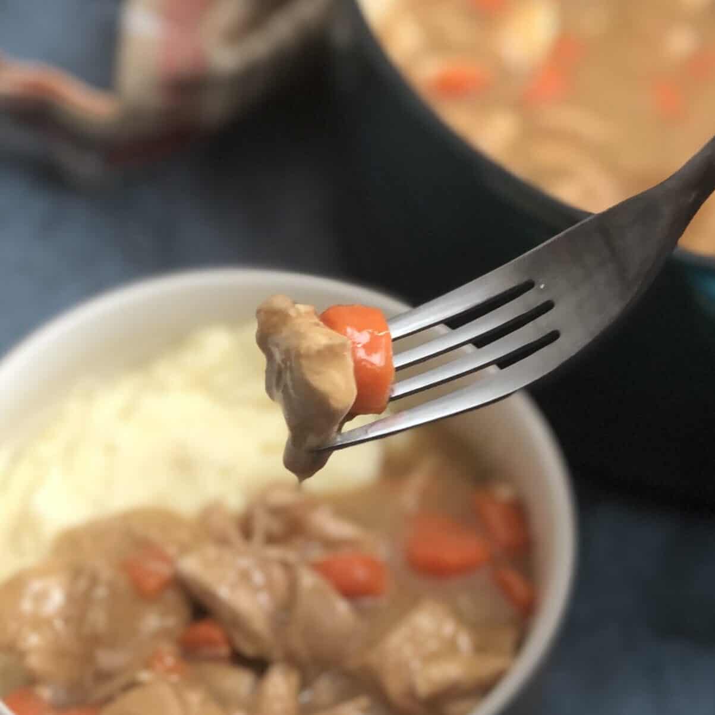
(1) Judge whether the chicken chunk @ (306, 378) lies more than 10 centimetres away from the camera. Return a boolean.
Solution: true
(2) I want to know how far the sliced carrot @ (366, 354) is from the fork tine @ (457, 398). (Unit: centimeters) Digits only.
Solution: 2.0
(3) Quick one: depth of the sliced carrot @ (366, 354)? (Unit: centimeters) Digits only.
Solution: 30.4
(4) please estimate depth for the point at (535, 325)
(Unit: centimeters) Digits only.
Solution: 30.9
